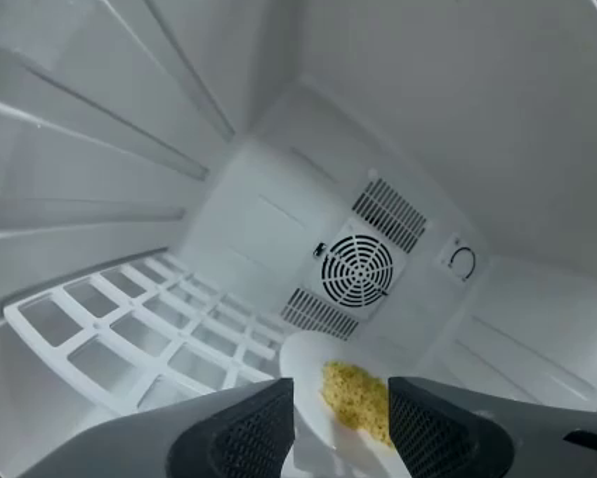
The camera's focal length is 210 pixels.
- How far into the scene is pixel (277, 117), counting from the camera, in inches?
- 8.0 inches
- Work out how far pixel (344, 232) is from the camera's viewpoint. [inches]
- 8.4 inches
- Can you measure pixel (427, 207) to pixel (344, 232), in inches?
- 4.2 inches
